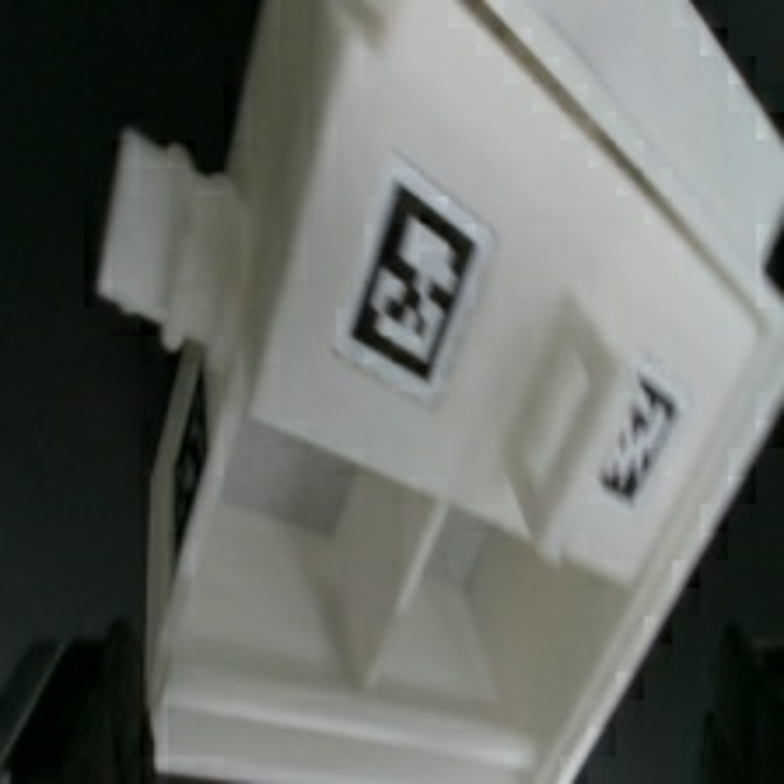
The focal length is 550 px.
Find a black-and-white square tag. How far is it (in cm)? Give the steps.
Location: (418, 288)
Endpoints: (366, 265), (470, 298)
Apparent size = √((470 - 366)² + (298 - 265)²) = 109 px
Actual size ≈ 2.2 cm
Depth = focal length × actual size / apparent size = 550 × 2.2 / 109 = 11.1 cm
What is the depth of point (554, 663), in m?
0.19
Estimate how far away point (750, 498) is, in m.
0.29
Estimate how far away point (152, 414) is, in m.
0.16
